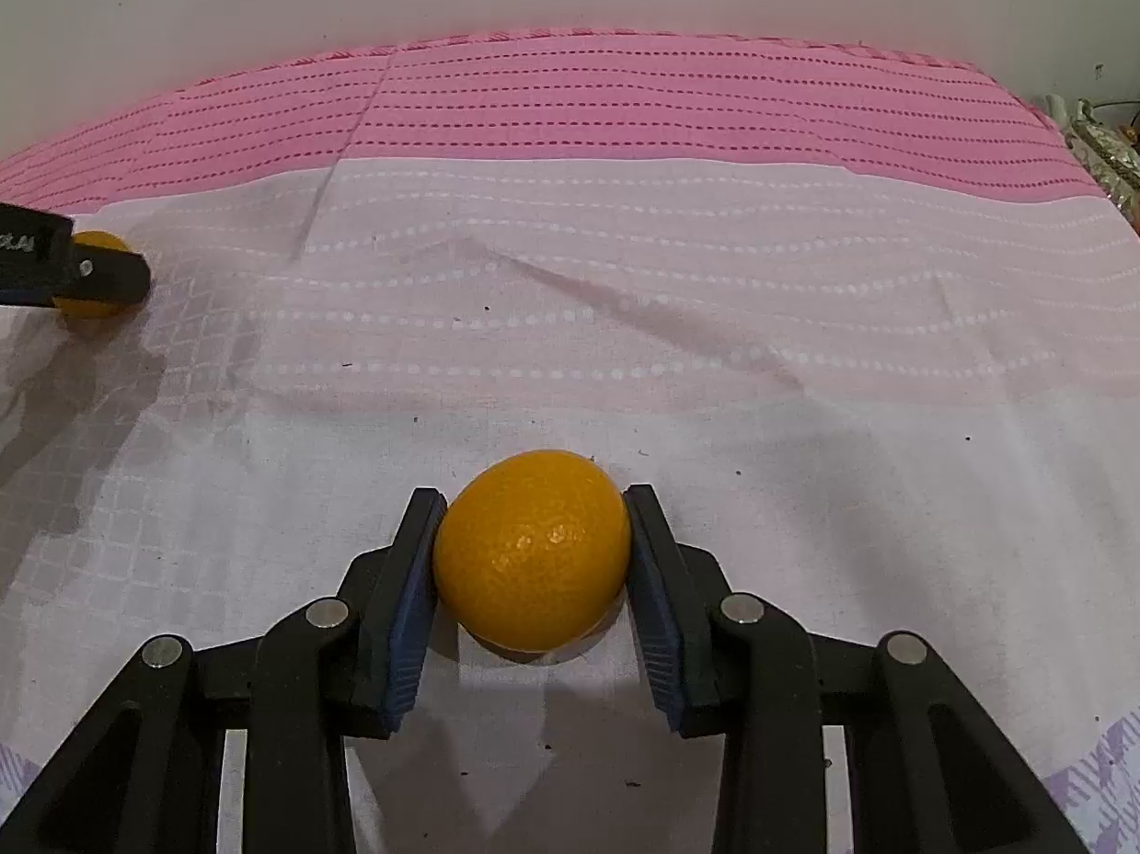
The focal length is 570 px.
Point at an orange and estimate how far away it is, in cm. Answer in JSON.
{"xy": [532, 547], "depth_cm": 9.6}
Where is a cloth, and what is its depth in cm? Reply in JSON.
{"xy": [834, 298], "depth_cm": 16.8}
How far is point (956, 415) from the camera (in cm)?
13.6
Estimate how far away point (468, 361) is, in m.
0.15
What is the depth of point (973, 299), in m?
0.17
